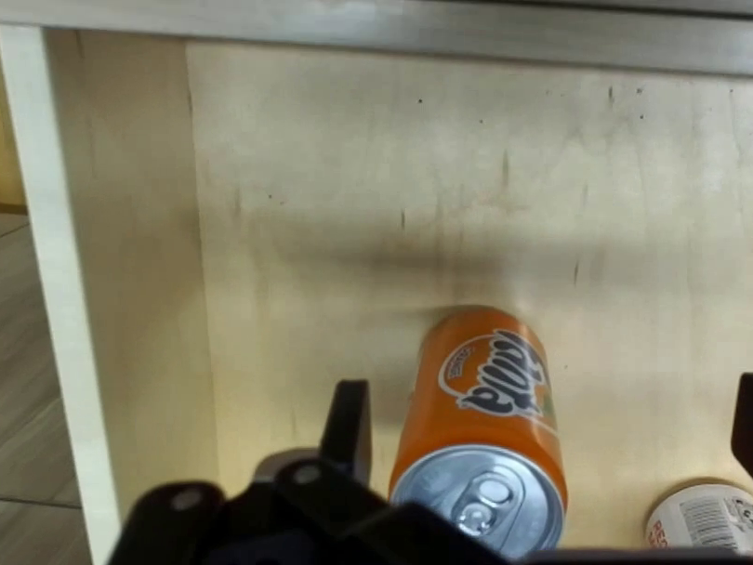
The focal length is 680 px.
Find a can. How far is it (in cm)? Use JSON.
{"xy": [479, 467], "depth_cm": 20.2}
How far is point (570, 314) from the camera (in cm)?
29.1
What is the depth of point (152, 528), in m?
0.098
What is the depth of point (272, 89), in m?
0.264
